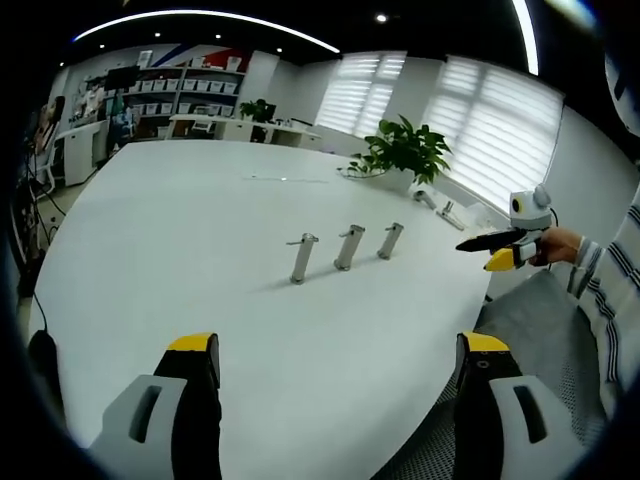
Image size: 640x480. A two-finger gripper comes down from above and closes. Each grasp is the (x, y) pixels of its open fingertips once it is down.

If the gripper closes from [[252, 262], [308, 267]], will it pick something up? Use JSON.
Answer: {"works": false, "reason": "slips"}

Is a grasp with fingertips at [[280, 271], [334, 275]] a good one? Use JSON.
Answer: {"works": false, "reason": "misses"}

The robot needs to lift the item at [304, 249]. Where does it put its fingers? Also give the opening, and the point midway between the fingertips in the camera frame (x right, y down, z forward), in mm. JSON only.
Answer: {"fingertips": [[295, 245], [312, 273]], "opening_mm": 50, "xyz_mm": [-36, 16, 240]}

